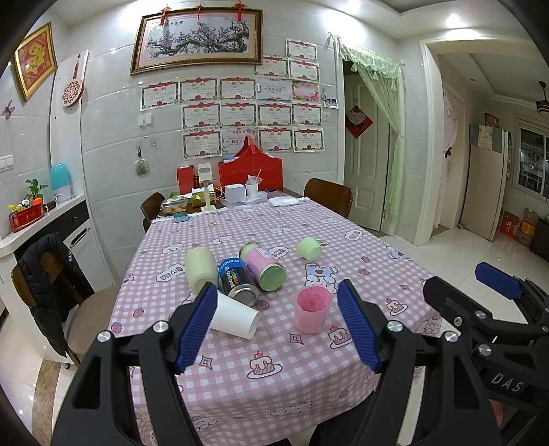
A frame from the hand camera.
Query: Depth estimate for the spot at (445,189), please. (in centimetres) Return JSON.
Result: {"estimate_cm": 227}
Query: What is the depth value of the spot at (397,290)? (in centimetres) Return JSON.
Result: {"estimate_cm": 43}
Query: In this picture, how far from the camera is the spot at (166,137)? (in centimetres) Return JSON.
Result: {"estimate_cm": 121}
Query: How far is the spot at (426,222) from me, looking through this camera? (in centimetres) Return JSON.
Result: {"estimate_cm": 199}
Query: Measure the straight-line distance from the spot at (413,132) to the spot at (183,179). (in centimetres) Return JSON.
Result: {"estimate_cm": 232}
